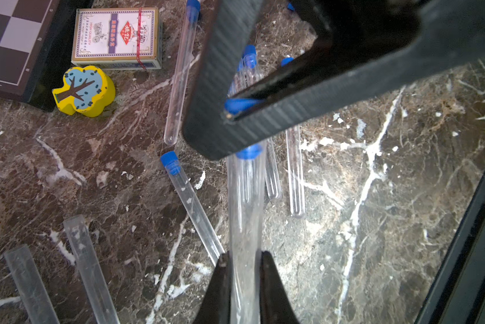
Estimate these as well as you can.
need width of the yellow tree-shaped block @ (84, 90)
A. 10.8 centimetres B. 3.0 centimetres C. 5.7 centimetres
C
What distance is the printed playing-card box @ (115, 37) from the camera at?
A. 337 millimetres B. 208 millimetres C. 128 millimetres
B
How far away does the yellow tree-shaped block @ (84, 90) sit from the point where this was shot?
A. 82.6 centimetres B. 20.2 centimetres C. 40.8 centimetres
B
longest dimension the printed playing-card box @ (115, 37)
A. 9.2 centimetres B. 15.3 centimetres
A
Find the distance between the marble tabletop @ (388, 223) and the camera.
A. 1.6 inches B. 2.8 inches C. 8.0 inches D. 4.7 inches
C
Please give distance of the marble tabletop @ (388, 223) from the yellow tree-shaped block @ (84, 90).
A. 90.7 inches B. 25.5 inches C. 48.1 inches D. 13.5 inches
D
